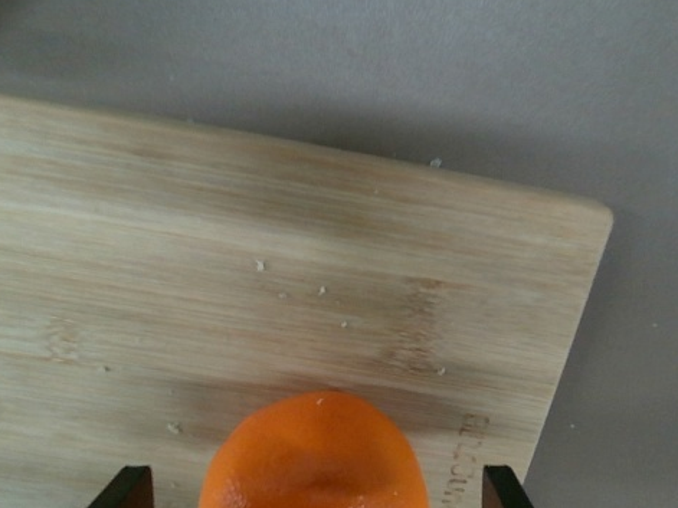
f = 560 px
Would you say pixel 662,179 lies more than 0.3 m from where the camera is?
nope
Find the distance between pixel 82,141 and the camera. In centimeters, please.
About 18 cm from the camera.
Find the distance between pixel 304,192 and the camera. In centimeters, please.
Looks like 18 cm.
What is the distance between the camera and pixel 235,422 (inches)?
It's roughly 8 in from the lens.
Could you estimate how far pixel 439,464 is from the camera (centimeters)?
21 cm.
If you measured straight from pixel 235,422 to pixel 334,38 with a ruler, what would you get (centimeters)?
Straight line: 14 cm.
